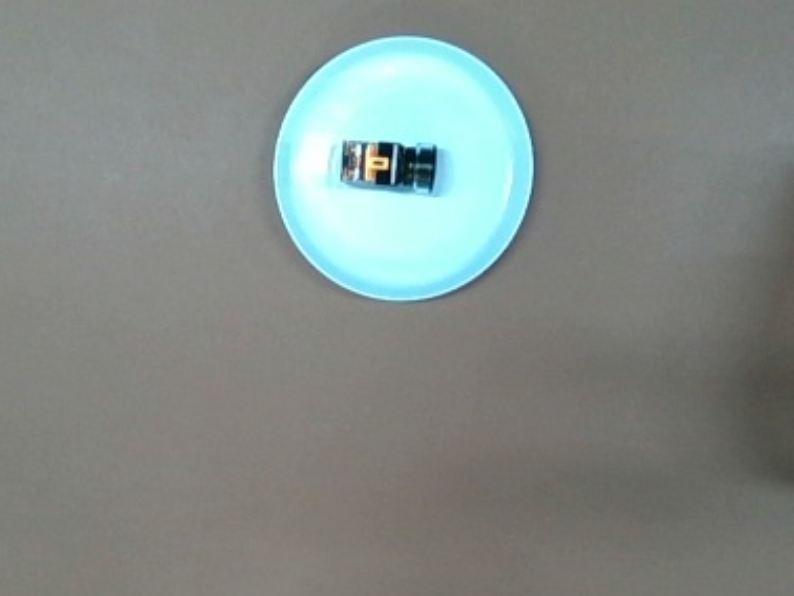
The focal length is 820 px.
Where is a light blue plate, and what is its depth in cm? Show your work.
Location: (389, 244)
Endpoints: (403, 38), (403, 299)
Apparent size = 299 - 38 = 261 px
Actual size ≈ 18.4 cm
Depth = focal length * actual size / apparent size = 820 * 18.4 / 261 = 57.8 cm
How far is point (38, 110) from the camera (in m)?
0.608
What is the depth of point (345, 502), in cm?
64.6
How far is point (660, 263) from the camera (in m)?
0.600
